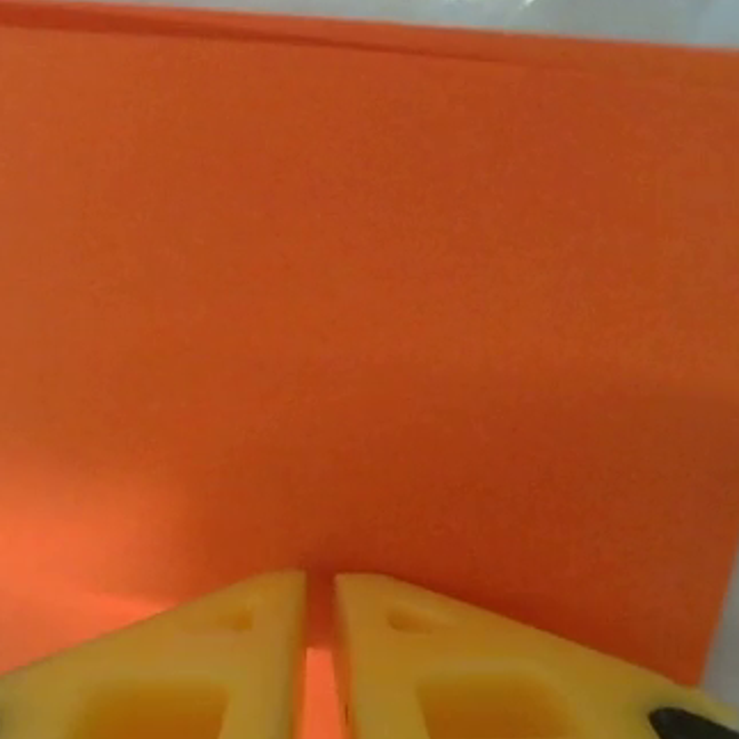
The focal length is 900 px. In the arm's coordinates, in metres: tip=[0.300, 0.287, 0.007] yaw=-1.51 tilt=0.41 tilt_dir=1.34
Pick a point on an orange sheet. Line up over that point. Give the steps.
Orange sheet: pixel (179, 303)
Going straight down, the gripper lands at: (327, 612)
Offset right in the picture ≈ -0.014 m
Offset up in the picture ≈ 0.034 m
Picture right, in the arm's axes = (cos(yaw), sin(yaw)) = (cos(-1.51), sin(-1.51)) = (0.061, -0.998)
Picture up, in the arm's axes = (-sin(yaw), cos(yaw)) = (0.998, 0.061)
Move = offset right * picture right + offset up * picture up = -0.014 * (0.061, -0.998) + 0.034 * (0.998, 0.061) = (0.033, 0.016) m
New position = tip + move = (0.300, 0.287) + (0.033, 0.016) = (0.333, 0.303) m
Length of the move = sqrt(0.033^2 + 0.016^2) = 0.037 m
Already lined up (within 0.02 m)? 0.037 >= 0.02, so no
